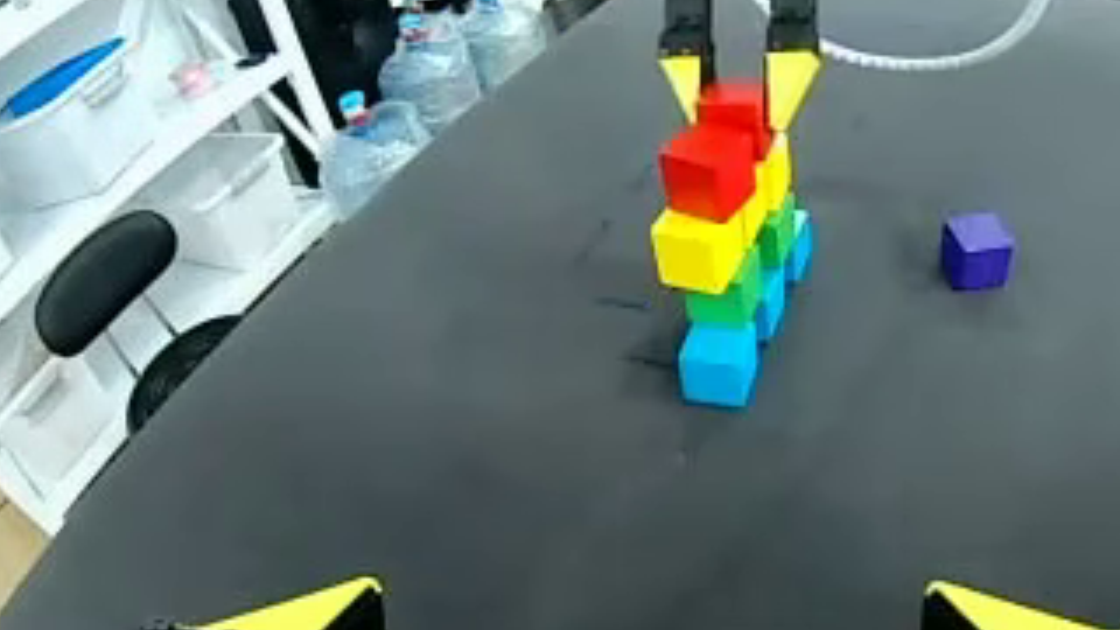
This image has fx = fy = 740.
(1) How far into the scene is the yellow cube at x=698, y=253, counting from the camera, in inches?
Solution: 12.4 in.
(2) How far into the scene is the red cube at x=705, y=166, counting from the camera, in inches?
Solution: 11.8 in.
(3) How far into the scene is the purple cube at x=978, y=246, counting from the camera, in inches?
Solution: 14.5 in.
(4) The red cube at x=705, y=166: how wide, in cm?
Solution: 4.0 cm.
